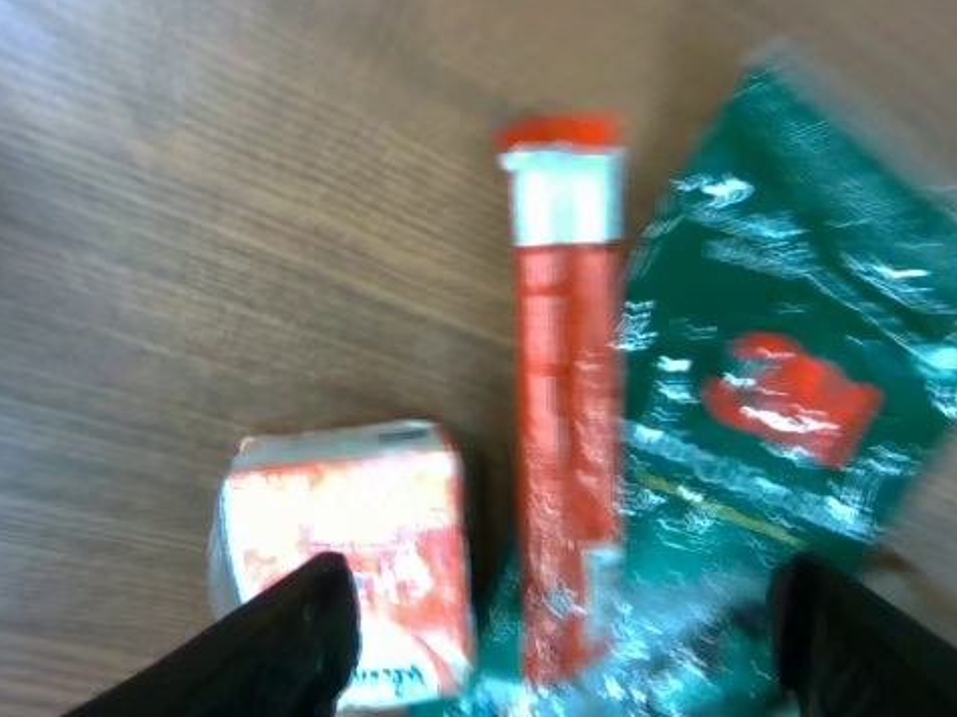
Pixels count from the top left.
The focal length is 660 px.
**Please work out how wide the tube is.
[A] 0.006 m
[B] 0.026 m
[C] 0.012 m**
B

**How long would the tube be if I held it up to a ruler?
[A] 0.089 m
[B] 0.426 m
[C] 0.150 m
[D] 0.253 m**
C

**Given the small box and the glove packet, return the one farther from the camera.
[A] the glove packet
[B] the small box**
A

